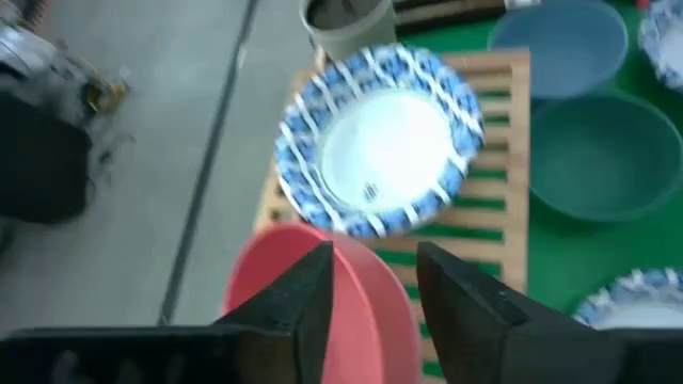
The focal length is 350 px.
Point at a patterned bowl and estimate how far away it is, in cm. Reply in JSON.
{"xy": [380, 142], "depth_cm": 33.6}
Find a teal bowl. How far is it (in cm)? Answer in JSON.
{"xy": [605, 139], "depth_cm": 40.3}
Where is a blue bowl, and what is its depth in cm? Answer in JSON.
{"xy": [572, 33], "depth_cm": 44.8}
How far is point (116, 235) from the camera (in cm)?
182.9
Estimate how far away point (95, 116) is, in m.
2.28
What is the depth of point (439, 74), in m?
0.29
